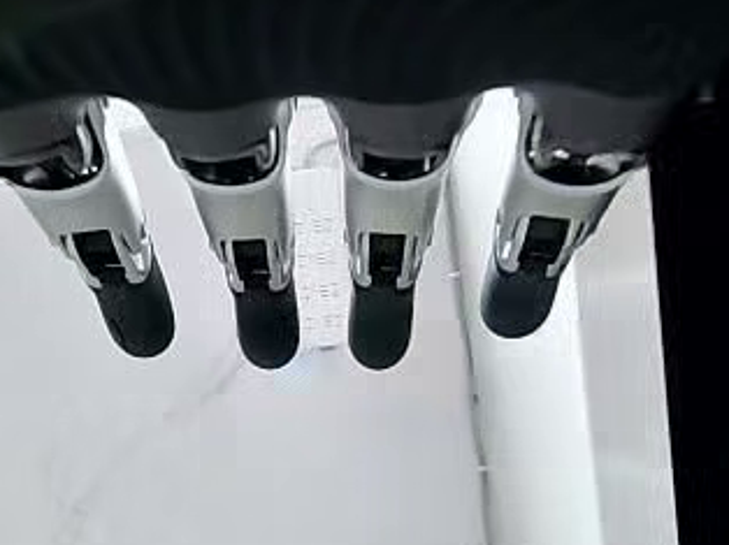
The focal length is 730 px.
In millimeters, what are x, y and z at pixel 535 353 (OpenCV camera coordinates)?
(126, 62, 552)

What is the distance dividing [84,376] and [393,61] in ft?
2.88

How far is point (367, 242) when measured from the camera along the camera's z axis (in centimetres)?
14.9

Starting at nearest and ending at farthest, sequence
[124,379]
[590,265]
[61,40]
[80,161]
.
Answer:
[61,40] → [80,161] → [590,265] → [124,379]

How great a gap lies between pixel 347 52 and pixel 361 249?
8.6 centimetres

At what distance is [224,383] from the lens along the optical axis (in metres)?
0.89

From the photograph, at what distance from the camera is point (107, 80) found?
0.215 feet

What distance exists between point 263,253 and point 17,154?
0.05 m

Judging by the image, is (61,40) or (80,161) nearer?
(61,40)

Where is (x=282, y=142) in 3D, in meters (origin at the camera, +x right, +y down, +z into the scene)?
(-0.013, -0.020, 0.117)

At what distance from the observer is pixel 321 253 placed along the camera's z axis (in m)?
0.87

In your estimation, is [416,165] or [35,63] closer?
[35,63]

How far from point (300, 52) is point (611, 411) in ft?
1.30

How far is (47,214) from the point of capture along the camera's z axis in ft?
0.41

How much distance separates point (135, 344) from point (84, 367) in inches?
30.22

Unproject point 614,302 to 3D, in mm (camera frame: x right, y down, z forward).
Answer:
(136, 18, 414)

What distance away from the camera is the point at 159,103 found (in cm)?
7.3

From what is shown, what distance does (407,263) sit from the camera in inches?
6.23

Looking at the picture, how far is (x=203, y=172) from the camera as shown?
0.361 feet

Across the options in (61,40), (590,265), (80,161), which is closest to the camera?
(61,40)

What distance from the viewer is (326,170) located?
2.769 ft

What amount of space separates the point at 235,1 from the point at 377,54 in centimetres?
1.3
